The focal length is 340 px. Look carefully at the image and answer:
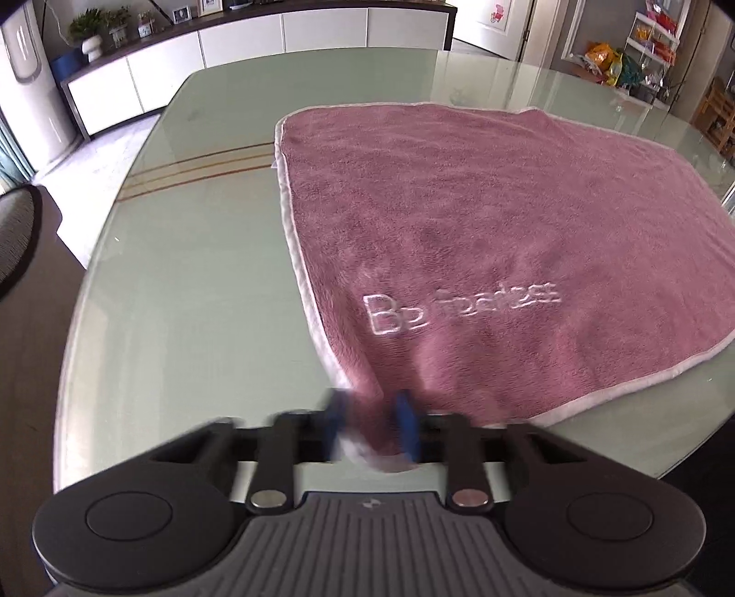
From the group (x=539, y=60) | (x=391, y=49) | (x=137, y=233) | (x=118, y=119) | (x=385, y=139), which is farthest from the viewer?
(x=539, y=60)

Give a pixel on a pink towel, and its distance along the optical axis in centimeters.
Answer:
(505, 220), 24.4 centimeters

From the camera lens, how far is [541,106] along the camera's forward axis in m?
0.393

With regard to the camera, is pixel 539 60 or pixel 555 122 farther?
pixel 539 60

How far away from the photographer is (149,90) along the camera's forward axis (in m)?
1.139

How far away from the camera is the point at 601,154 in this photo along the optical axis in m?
0.333

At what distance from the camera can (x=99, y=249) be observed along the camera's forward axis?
0.230 metres

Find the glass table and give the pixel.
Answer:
(193,299)

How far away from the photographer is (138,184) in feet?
0.891

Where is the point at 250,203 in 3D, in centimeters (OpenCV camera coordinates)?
(-9.6, -9.4, 25.1)

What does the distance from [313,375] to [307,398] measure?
13mm

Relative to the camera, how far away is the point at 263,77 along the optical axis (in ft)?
1.301

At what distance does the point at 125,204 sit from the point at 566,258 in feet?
1.277

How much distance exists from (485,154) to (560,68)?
7.729 ft

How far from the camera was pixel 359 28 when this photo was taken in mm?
1104

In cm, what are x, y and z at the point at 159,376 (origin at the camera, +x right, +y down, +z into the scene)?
(-12.8, 3.3, 17.9)

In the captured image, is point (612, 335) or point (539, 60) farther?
point (539, 60)

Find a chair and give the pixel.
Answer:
(18, 239)

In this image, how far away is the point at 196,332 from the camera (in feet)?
0.638

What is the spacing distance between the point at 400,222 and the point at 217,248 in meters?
0.132
